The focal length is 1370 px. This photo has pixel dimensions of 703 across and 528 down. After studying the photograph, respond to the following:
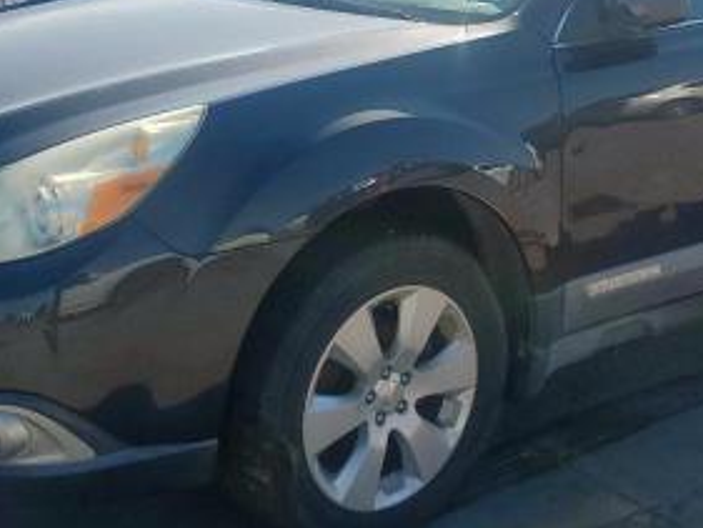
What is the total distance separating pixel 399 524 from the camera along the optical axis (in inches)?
136

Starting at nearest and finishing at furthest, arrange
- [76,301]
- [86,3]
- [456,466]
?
[76,301] → [456,466] → [86,3]

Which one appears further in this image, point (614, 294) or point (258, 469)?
point (614, 294)

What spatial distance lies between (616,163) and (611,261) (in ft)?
0.89

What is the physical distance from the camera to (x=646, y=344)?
15.7 feet

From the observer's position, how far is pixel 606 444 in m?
3.99

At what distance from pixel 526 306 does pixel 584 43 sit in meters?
0.71

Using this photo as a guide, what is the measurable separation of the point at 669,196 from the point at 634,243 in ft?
0.58

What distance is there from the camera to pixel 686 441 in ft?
13.1

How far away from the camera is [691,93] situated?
3.76 m

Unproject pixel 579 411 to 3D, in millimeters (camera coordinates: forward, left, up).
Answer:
(4230, -703, -454)

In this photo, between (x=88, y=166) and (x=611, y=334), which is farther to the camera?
(x=611, y=334)

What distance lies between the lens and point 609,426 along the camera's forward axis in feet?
13.5

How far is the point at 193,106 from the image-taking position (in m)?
3.06

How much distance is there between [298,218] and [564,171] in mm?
840

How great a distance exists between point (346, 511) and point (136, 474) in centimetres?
57

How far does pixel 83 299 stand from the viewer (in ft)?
9.37

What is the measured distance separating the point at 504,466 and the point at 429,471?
44 cm

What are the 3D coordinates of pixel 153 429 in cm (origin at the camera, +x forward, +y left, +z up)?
(301, 42, -35)

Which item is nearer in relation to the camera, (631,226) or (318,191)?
(318,191)

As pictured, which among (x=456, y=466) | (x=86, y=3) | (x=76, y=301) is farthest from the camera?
(x=86, y=3)

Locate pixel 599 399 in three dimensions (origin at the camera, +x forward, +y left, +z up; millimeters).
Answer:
(4322, -782, -426)

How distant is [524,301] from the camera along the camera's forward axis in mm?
3589
